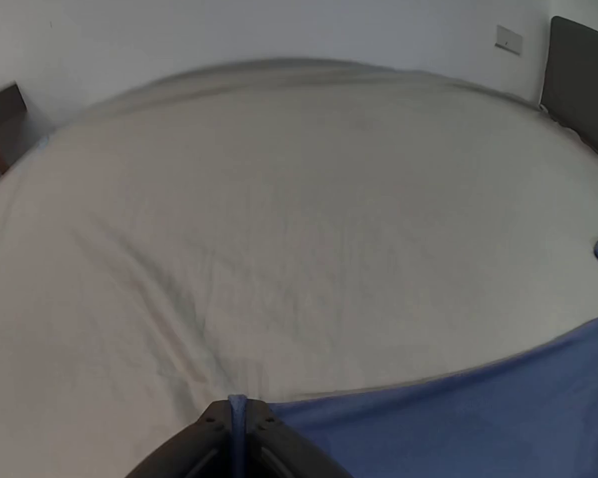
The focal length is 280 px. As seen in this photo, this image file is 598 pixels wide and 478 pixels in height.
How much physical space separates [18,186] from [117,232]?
1.323 ft

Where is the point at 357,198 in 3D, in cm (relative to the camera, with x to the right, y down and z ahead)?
(5.6, -3.9, 27.0)

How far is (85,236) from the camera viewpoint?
23.4cm

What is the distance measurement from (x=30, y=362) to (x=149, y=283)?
12.0 centimetres

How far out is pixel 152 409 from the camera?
12.3cm

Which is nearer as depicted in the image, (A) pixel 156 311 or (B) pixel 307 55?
(A) pixel 156 311

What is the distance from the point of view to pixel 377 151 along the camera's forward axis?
1.149 ft

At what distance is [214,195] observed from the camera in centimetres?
27.5

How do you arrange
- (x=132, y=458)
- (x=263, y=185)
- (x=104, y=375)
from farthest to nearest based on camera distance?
(x=263, y=185) > (x=104, y=375) > (x=132, y=458)

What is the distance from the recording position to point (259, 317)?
0.173 metres

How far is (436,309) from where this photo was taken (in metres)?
0.181

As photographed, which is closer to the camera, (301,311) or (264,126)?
(301,311)

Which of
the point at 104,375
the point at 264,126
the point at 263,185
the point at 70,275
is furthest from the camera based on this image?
the point at 264,126

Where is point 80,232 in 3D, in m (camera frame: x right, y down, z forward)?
(-0.229, -0.015, 0.240)

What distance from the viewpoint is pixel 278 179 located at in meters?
0.294

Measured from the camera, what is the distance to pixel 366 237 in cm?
23.1

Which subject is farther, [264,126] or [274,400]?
[264,126]

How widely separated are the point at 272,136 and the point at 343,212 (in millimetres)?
189

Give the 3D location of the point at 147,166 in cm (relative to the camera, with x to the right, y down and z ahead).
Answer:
(-19.6, -10.4, 33.6)

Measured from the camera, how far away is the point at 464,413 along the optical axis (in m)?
0.126

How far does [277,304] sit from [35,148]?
0.873 metres

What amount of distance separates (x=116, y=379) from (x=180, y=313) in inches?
2.44

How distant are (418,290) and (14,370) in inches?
12.34
